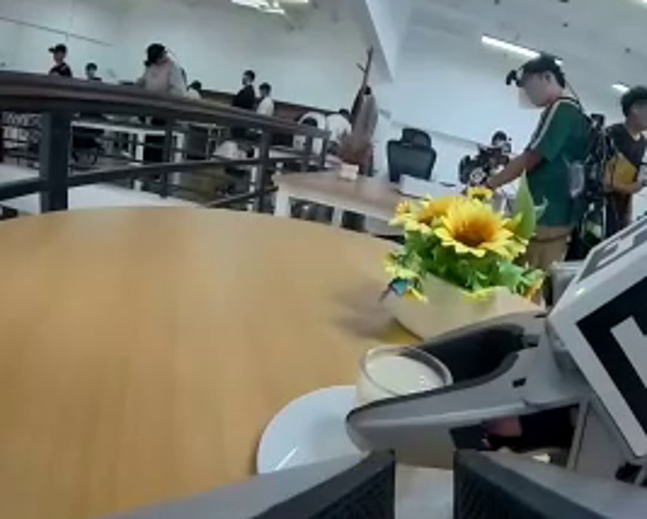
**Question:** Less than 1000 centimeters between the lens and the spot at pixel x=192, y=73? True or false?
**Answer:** True.

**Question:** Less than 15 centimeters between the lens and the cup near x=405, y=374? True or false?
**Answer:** False.

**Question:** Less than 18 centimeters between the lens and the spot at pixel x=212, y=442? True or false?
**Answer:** False.

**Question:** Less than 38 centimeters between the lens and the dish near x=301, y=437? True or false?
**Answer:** True.

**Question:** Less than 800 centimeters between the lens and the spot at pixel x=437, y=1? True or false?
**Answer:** True.

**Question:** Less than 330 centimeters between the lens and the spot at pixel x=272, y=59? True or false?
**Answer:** False.

